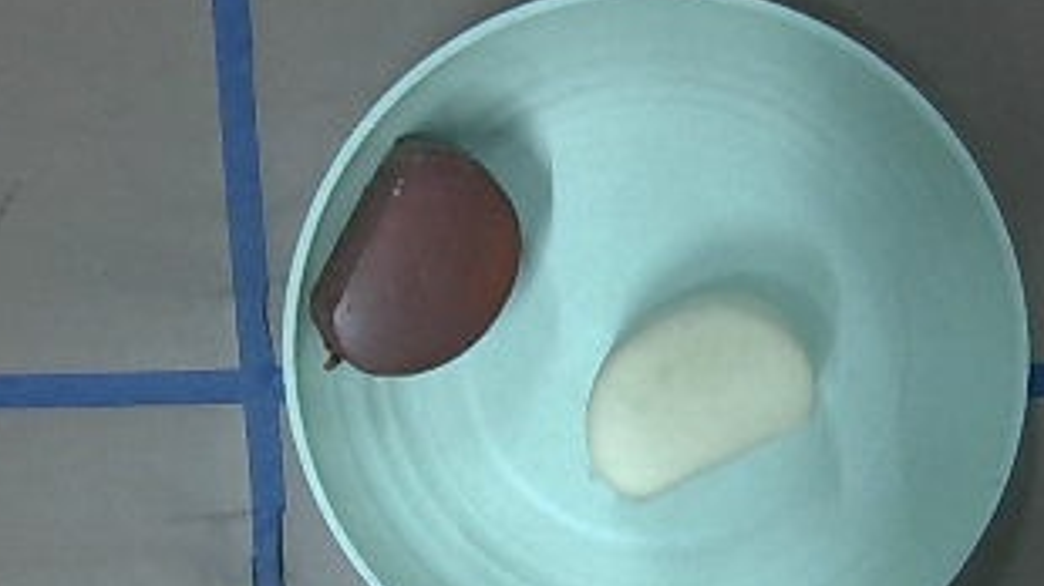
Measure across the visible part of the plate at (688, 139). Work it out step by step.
Actual size ≈ 19.8 cm
Opposite edges: (284, 351), (1028, 351)
Size in pixels = 1028 - 284 = 744 px
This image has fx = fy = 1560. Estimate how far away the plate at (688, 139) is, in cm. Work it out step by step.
Depth = focal length · actual size / size in pixels = 1560 · 19.8 / 744 = 41.5 cm
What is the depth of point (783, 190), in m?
0.427
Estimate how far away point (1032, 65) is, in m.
0.421
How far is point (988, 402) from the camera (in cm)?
41.9
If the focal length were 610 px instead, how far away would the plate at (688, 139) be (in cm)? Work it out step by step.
Depth = focal length · actual size / size in pixels = 610 · 19.8 / 744 = 16.2 cm
